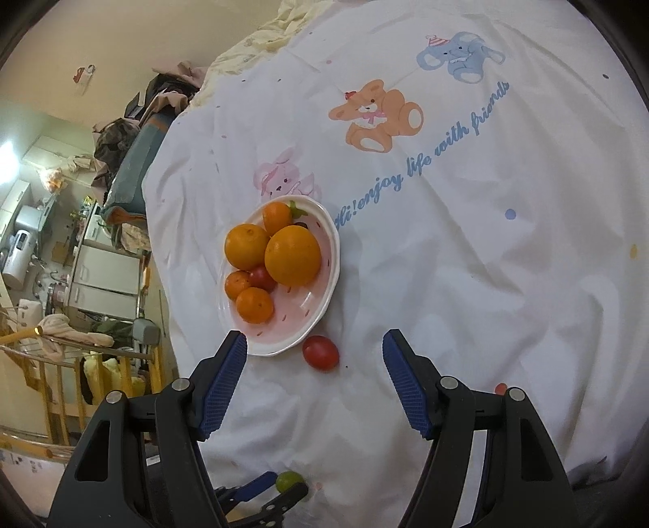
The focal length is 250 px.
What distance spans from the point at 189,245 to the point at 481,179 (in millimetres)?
470

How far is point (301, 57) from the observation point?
398mm

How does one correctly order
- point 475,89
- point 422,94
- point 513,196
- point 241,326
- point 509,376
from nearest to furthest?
point 509,376
point 513,196
point 475,89
point 422,94
point 241,326

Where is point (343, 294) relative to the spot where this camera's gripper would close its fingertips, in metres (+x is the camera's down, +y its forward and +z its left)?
(-0.013, 0.110, -0.026)

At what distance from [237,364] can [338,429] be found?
157 mm

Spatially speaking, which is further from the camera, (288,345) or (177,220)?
(177,220)

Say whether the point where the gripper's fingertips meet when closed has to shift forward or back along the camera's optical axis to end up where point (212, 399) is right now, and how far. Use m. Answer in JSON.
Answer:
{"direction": "back", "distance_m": 0.056}

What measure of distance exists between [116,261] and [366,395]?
2.842 m

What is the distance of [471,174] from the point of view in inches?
7.09

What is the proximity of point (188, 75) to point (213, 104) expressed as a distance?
68.8cm

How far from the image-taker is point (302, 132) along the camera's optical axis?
13.07 inches

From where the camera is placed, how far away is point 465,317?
165mm

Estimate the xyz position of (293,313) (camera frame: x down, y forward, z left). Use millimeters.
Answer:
(48, 279, 25)

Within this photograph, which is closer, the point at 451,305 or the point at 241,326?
the point at 451,305

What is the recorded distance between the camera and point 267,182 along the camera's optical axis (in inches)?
14.04

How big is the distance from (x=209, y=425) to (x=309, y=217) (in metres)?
0.248

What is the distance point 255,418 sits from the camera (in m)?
0.259

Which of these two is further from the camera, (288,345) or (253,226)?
(253,226)

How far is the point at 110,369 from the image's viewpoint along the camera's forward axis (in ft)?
4.156

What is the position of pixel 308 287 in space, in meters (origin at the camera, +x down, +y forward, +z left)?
(0.019, 0.275, 0.007)

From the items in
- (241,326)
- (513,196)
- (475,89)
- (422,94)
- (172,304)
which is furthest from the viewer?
(172,304)

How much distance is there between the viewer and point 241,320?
12.34 inches

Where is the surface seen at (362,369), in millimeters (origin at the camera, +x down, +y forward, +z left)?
(88, 209, -42)

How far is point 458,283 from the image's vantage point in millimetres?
176

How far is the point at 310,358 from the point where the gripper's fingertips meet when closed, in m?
0.110

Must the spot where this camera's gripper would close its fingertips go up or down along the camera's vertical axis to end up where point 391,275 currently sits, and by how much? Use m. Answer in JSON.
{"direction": "up", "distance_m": 0.032}

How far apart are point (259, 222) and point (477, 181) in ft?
0.886
